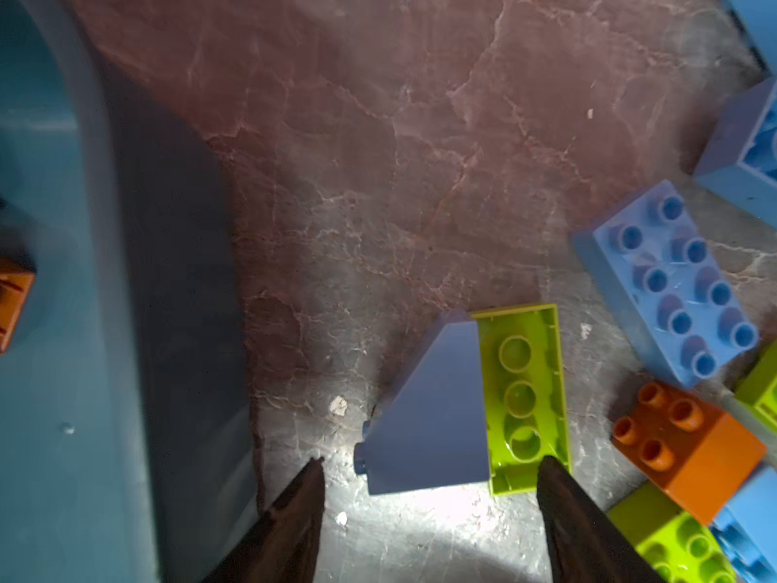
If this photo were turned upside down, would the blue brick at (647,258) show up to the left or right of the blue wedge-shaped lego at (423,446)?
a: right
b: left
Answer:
b
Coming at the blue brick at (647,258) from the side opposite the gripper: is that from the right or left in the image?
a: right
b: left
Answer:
a
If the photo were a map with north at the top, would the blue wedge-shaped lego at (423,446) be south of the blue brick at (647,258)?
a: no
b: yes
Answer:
b
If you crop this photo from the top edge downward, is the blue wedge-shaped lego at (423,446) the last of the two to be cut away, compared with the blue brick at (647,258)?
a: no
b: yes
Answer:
b
